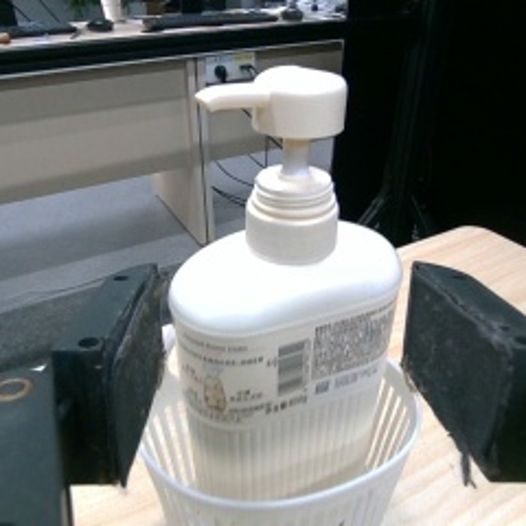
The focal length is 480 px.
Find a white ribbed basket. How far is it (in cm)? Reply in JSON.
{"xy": [351, 502], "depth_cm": 21.0}
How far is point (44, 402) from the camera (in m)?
0.064
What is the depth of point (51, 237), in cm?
192.0
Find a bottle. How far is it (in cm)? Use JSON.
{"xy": [283, 292], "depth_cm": 17.3}
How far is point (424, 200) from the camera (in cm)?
144.4
